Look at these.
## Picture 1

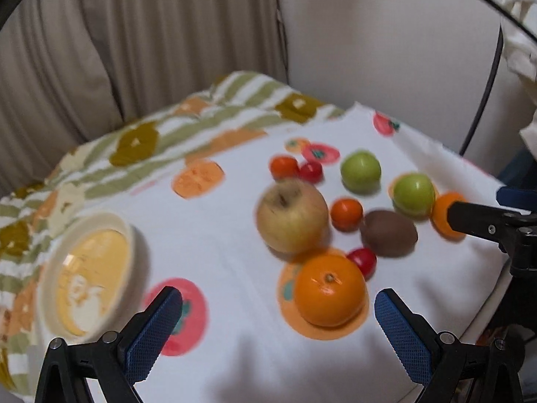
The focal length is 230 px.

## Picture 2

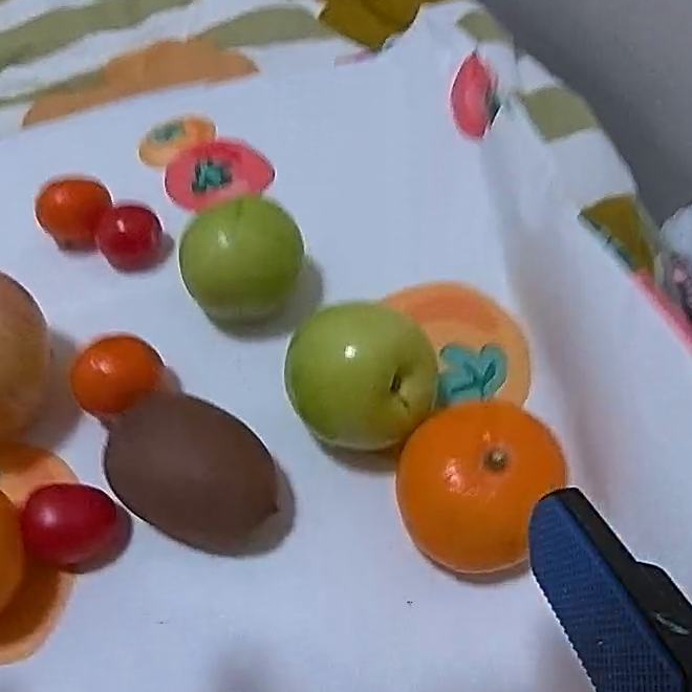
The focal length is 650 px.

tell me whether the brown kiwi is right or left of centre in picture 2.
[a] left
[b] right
[a] left
